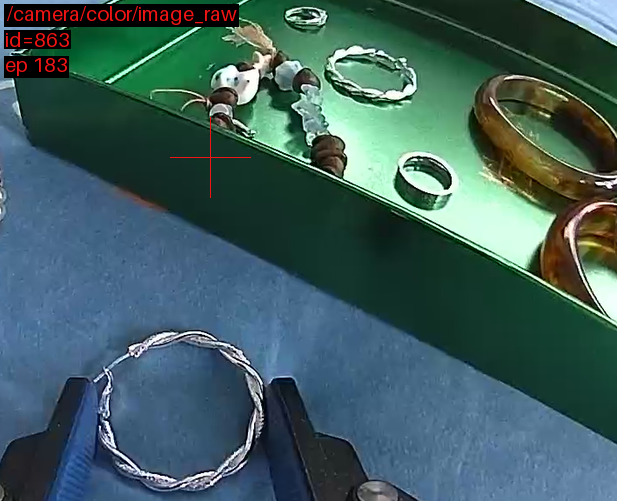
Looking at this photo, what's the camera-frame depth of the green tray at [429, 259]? 12.2 cm
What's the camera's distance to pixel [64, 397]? 10.0 cm
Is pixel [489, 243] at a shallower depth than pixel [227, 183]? no
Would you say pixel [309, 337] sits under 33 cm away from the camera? yes
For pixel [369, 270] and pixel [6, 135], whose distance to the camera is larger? pixel [6, 135]
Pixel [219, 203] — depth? 14.1 cm
